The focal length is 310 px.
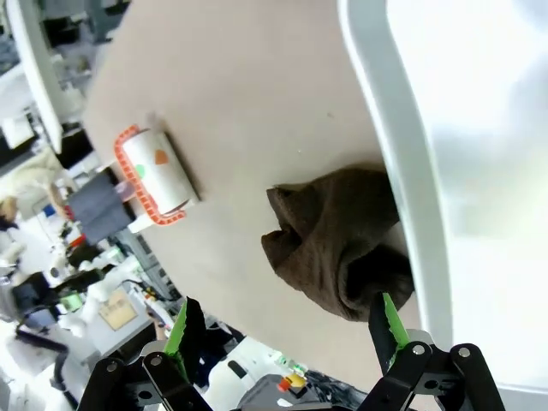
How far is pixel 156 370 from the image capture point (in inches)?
3.22

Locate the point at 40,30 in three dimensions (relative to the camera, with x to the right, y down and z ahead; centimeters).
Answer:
(-130.9, -102.3, 117.2)

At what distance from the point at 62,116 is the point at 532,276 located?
1689 mm

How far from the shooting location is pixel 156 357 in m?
0.09

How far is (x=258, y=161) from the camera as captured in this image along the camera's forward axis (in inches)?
11.32

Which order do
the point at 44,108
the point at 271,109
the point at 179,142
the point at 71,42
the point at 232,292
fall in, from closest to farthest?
the point at 271,109
the point at 179,142
the point at 232,292
the point at 44,108
the point at 71,42

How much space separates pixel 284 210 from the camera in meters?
0.27

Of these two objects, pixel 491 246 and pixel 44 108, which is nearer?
pixel 491 246

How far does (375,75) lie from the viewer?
0.14m

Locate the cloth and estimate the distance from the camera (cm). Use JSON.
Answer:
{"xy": [338, 241], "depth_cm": 19.6}

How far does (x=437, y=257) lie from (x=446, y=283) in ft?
0.09

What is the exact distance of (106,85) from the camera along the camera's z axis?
45.5 cm

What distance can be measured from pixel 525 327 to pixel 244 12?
12.31 inches

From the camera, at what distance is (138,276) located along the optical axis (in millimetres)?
1997

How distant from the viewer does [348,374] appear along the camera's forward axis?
405mm

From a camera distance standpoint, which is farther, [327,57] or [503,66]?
[327,57]

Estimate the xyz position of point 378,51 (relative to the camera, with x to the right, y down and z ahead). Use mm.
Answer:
(54, -82, 139)

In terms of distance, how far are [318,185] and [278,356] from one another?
2.216 ft
